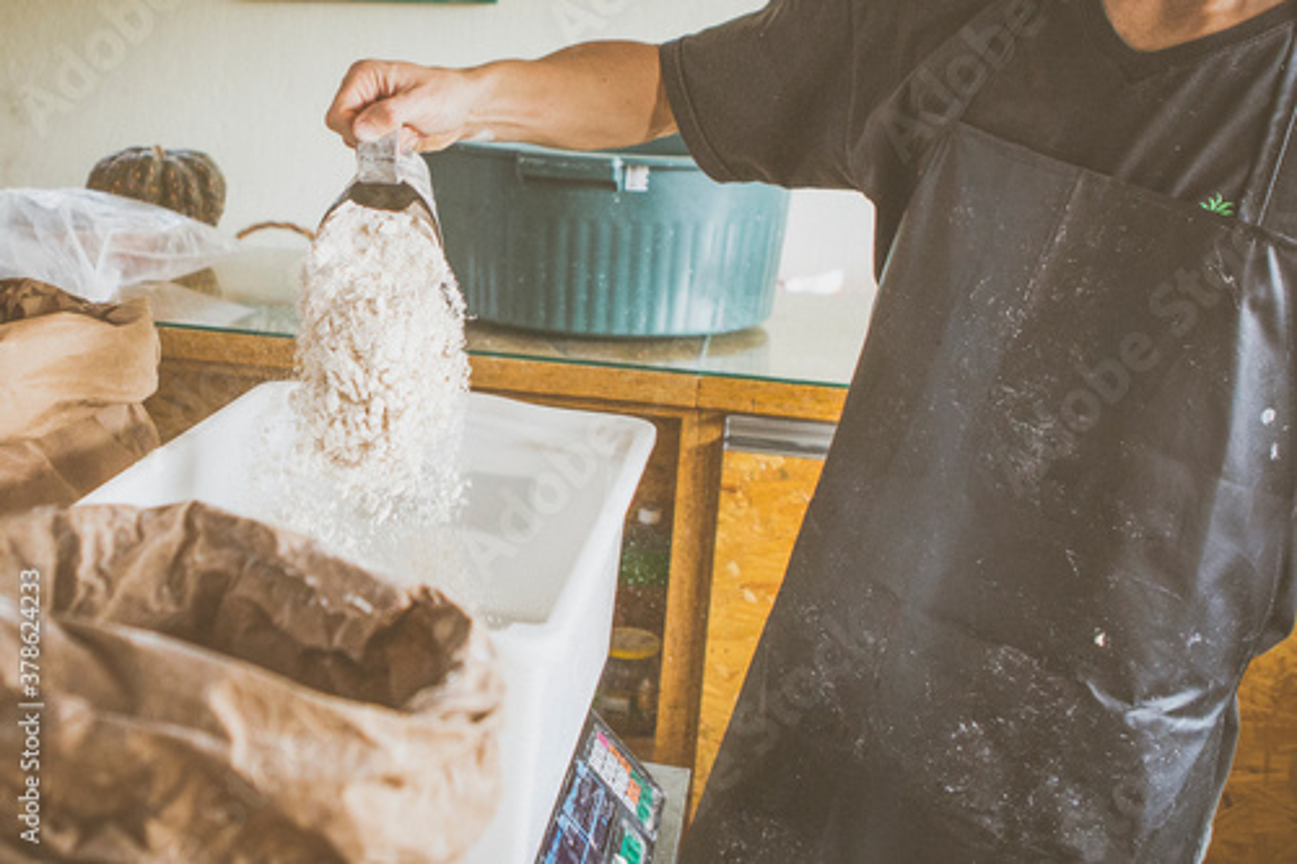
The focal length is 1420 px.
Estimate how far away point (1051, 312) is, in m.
1.62
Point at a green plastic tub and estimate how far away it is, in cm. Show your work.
Position in the image: (608, 240)
Edges: (439, 214), (776, 263)
Span in the image = sqrt((776 - 439)^2 + (263 - 214)^2) = 341 px
Real span ≈ 50.0 cm
Depth = focal length * real span / span in the image = 1420 * 50.0 / 341 = 208.2 cm
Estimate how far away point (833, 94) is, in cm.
178.5
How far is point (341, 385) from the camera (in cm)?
155.8
